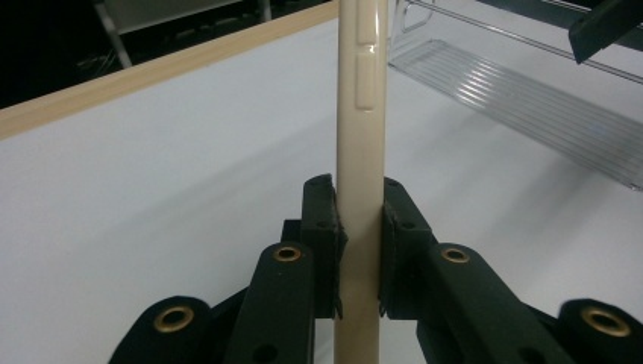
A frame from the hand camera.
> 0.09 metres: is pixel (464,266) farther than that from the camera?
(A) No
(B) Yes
A
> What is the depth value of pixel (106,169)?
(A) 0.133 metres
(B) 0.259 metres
B
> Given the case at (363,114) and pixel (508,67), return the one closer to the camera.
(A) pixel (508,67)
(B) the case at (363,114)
B
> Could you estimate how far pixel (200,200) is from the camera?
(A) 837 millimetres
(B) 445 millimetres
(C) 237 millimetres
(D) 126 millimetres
C
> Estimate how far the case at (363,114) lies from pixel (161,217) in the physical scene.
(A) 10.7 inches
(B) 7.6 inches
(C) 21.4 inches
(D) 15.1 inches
B
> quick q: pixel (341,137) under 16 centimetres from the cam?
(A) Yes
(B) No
A
